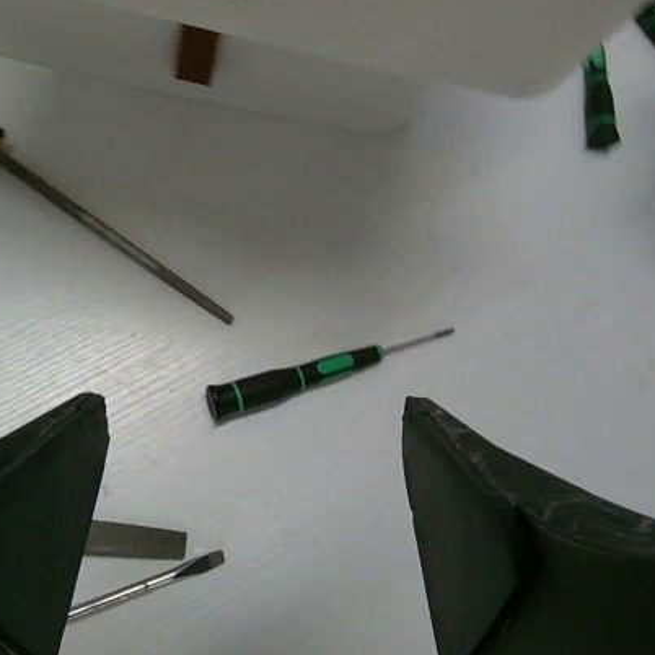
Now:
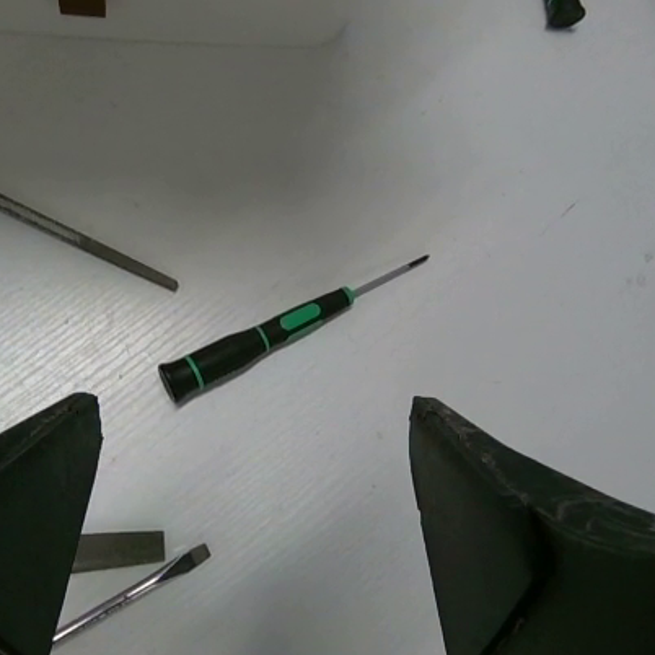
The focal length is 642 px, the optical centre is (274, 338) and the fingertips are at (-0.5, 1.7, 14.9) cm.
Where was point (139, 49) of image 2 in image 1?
[231, 116]
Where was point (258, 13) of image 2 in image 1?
[337, 102]
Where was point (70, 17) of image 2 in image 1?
[182, 81]
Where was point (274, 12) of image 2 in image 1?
[351, 103]
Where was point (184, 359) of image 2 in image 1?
[230, 384]
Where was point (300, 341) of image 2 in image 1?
[332, 385]
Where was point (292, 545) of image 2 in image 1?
[299, 564]
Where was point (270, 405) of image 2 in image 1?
[297, 438]
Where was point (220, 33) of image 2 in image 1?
[302, 113]
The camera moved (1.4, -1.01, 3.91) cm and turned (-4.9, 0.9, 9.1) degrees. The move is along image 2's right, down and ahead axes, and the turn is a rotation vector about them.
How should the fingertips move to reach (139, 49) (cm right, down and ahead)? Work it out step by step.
Same point in image 1: (231, 116)
Lens distortion: small
Corrected for the turn = (231, 116) rotated by (4.9, -0.9, -9.1) degrees = (179, 63)
Disparity in x = 179 - 139 = 40 px
Pixels from centre = 179 - 274 = -95 px
Depth = (focal length * move right - pixels from centre * move ahead) / disparity = (642 * 1.4 - (-95) * 3.91) / 40 = (898.8 - (-371.45)) / 40 = 1270.25 / 40 = 31.8 cm
Right of the camera = (x - centre x) * depth / focal length = (139 - 274) * 31.8 / 642 = -6.7 cm
Down from the camera = (y - centre y) * depth / focal length = (49 - 338) * 31.8 / 642 = -14.3 cm
Offset = (right, down, depth) - fingertips = (-6.7, -14.3, 31.8) - (-0.5, 1.7, 14.9) = (-6.2, -16.0, 16.9) cm
Would the fingertips close on that exact spot? no
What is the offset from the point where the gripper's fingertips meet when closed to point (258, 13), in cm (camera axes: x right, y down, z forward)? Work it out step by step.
Same point in image 1: (337, 102)
Lens distortion: small
Corrected for the turn = (337, 102) rotated by (4.9, -0.9, -9.1) degrees = (285, 31)
Disparity in x = 285 - 258 = 27 px
Pixels from centre = 285 - 274 = 11 px
Depth = (focal length * move right - pixels from centre * move ahead) / disparity = (642 * 1.4 - 11 * 3.91) / 27 = (898.8 - 43.01) / 27 = 855.79 / 27 = 31.7 cm
Right of the camera ~ -0.8 cm
Down from the camera ~ -16.2 cm
Offset = (right, down, depth) - fingertips = (-0.8, -16.2, 31.7) - (-0.5, 1.7, 14.9) = (-0.3, -17.9, 16.8) cm
Would the fingertips close on that exact spot? no
